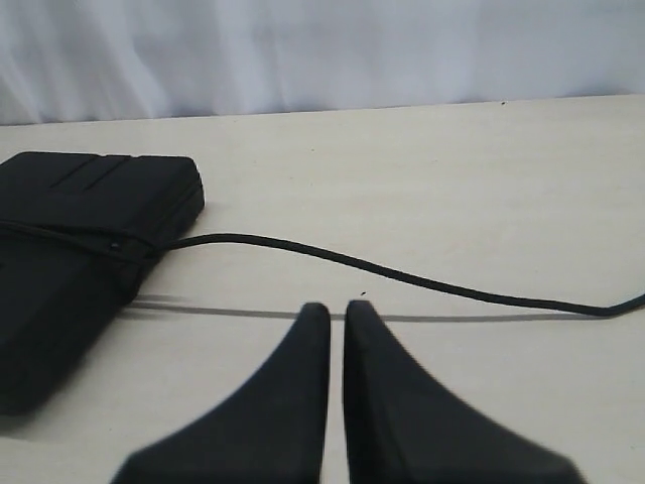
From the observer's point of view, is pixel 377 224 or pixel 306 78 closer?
pixel 377 224

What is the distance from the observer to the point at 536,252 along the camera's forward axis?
0.416 meters

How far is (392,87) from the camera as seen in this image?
0.687 metres

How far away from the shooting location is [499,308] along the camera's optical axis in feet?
1.213

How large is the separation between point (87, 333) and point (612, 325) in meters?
0.370

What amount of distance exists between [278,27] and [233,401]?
2.147 feet

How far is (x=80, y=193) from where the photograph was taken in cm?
43.2

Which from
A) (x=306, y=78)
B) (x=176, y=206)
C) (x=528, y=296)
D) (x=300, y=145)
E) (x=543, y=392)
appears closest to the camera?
(x=543, y=392)

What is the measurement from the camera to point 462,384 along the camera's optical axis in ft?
1.044

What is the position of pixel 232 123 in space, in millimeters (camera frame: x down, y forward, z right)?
(-140, 708, -127)

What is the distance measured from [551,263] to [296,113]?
42.8 cm

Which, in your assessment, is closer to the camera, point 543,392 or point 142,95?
point 543,392

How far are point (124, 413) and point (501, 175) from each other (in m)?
0.410

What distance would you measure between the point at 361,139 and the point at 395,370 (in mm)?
558

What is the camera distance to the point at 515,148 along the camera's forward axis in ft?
1.855

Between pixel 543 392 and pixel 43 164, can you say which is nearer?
pixel 543 392

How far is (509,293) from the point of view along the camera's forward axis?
0.380 meters

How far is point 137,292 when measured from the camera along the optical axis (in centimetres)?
40.7

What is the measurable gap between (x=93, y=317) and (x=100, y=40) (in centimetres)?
48.3

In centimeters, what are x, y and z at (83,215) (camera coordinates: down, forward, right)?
(-0.6, 39.9, -19.0)

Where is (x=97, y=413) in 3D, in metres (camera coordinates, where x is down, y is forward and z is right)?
(0.125, 0.328, -0.147)

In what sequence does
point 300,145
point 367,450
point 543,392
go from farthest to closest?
point 300,145 > point 543,392 > point 367,450

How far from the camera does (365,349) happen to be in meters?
0.091
